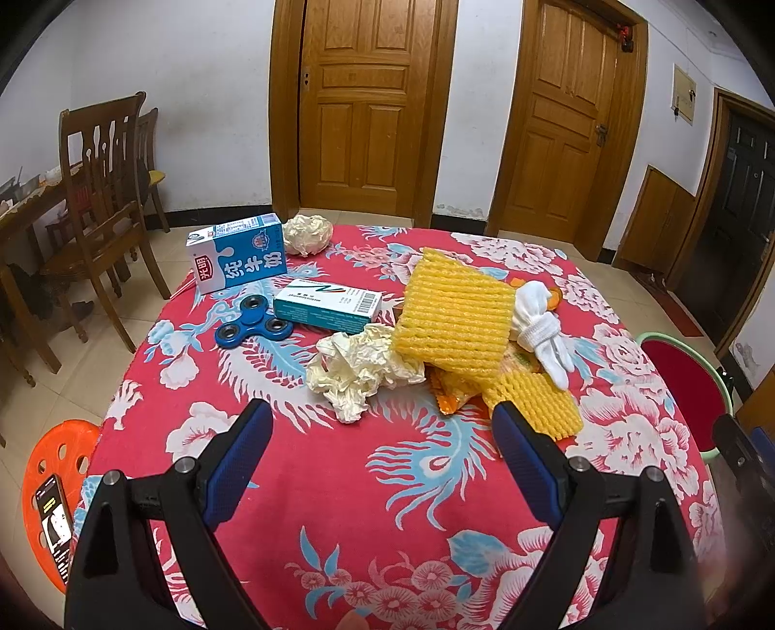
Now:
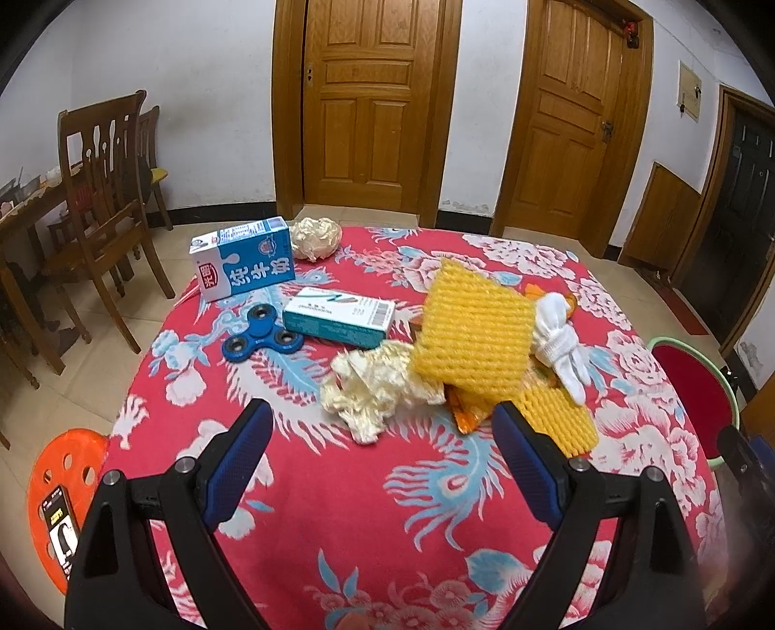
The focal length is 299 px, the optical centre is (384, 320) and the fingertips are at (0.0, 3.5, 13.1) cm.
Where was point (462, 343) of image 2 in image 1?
[441, 324]
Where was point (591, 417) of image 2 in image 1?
[575, 403]
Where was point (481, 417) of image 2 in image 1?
[463, 400]
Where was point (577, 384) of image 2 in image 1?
[559, 369]
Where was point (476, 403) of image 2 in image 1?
[458, 386]
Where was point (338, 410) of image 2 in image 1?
[323, 390]
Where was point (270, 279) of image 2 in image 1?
[262, 273]
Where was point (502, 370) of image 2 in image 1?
[481, 351]
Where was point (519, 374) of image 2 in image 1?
[498, 356]
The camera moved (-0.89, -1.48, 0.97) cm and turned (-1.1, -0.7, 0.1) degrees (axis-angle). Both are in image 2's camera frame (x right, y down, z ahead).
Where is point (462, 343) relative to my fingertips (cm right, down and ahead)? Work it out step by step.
Match in image 1: (441, 324)
Lens distortion: small
Corrected for the turn = (441, 324) rotated by (1.1, 0.7, -0.1) degrees = (445, 318)
Shift in y = 318 - 343 = -25 px
Pixels from centre = 318 - 320 = -2 px
Depth = (focal length * move down - pixels from centre * move ahead) / shift = (299 * (-1.48) - (-2) * 0.97) / (-25) = (-442.52 - (-1.94)) / (-25) = -440.58 / (-25) = 17.6 cm
Right of the camera: about 4.8 cm
Down from the camera: about 1.4 cm
Offset = (right, down, depth) - fingertips = (4.8, 1.4, 17.6) - (0.0, 3.5, 13.1) = (4.8, -2.1, 4.5) cm
Between the fingers? no
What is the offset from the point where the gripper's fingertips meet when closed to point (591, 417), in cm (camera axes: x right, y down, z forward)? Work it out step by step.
Match in image 1: (575, 403)
Lens distortion: too large to triangulate
Estimated depth: about 18.9 cm
Right of the camera: about 16.7 cm
Down from the camera: about 7.8 cm
Offset = (right, down, depth) - fingertips = (16.7, 7.8, 18.9) - (0.0, 3.5, 13.1) = (16.7, 4.3, 5.8) cm
Between the fingers? no
